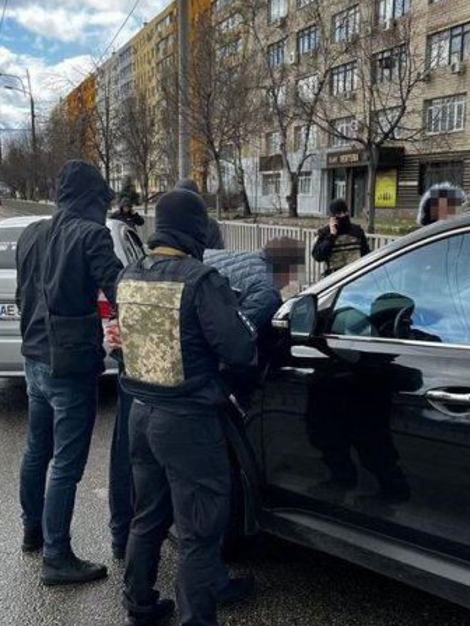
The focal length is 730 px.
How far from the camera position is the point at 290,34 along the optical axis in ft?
147

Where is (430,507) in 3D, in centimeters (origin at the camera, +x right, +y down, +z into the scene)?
(70, 69, 256)

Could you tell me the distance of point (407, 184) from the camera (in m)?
35.4

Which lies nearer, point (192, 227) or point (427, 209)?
point (192, 227)

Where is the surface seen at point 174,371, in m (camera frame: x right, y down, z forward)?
(-0.22, 0.21, 2.66)

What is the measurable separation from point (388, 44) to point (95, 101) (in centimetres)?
2360

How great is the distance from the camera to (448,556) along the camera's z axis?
2519 millimetres

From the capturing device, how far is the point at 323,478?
117 inches

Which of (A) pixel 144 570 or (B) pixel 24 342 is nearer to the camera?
(A) pixel 144 570

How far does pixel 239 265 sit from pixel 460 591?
62.2 inches

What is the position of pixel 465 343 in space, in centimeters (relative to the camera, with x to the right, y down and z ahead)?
(82, 11, 260)

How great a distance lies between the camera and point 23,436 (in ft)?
19.0

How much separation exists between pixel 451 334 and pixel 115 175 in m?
56.4

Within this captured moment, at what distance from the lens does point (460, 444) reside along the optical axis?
243cm

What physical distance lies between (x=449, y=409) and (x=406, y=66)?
90.4 feet

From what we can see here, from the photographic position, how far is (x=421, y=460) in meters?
2.56

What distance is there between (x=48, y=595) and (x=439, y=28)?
113 feet

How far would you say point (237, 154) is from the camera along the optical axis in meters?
38.2

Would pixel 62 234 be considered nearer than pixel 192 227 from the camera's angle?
No

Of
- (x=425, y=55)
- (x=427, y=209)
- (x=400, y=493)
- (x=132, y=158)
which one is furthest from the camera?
(x=132, y=158)

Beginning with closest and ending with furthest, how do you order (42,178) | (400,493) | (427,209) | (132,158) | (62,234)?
(400,493) < (62,234) < (427,209) < (132,158) < (42,178)

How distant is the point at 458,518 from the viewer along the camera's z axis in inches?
97.2

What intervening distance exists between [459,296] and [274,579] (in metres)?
1.68
